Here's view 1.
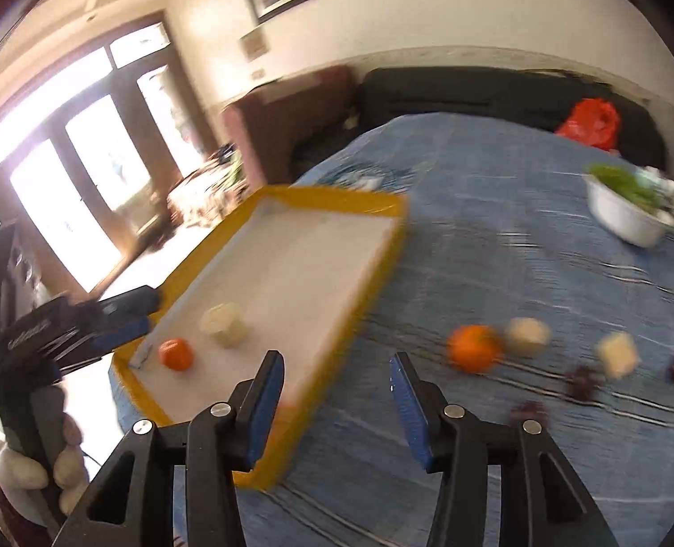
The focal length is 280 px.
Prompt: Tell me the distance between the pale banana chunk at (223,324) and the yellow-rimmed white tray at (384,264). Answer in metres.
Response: 0.155 metres

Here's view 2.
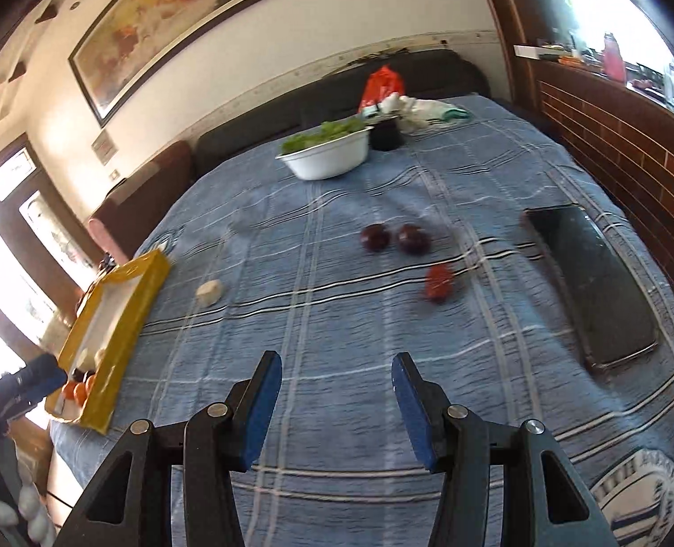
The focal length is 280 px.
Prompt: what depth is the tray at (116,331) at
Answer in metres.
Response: 0.269 metres

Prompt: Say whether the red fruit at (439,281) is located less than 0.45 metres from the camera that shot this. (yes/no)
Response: yes

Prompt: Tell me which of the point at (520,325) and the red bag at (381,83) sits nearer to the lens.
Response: the point at (520,325)

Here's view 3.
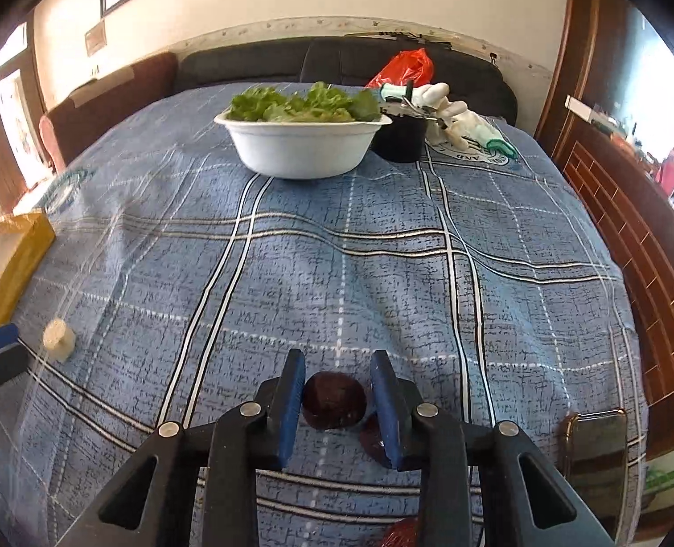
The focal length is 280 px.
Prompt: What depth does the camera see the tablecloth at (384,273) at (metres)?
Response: 0.166 metres

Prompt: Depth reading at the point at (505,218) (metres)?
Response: 0.206 metres

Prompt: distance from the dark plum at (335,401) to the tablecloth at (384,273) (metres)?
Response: 0.087 metres

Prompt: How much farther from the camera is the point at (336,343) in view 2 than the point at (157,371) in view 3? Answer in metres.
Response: 0.074 metres

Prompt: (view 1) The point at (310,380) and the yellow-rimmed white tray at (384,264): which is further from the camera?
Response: the yellow-rimmed white tray at (384,264)

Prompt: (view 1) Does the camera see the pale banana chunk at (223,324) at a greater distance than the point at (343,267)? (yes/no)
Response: no

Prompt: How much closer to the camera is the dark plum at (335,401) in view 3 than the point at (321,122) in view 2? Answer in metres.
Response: 1.268 metres

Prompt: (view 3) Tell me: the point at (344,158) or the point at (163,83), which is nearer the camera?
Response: the point at (344,158)

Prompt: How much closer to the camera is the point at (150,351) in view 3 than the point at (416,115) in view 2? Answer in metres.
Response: 0.288 metres

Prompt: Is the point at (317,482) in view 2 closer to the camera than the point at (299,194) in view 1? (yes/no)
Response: yes

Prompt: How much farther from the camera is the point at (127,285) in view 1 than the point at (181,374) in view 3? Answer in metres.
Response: 1.929 metres

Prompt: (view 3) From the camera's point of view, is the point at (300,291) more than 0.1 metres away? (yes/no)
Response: yes

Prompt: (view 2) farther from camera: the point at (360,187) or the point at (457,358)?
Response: the point at (360,187)

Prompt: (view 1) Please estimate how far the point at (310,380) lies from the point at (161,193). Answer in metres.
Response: 3.248 metres

